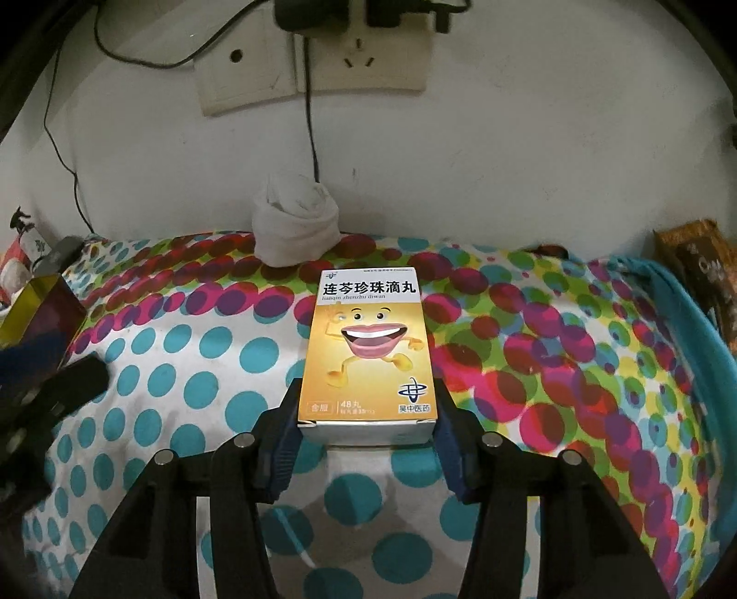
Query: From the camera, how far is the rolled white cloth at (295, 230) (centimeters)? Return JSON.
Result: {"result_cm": 17.5}
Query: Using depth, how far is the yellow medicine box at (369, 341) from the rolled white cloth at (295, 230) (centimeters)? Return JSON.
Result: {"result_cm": 10.0}
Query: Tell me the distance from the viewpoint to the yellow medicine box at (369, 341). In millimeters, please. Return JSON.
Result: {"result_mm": 117}
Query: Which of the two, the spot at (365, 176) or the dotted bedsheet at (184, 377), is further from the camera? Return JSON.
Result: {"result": "spot at (365, 176)"}
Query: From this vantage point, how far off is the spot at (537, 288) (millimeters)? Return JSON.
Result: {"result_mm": 179}
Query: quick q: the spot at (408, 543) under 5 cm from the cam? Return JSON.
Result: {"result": false}
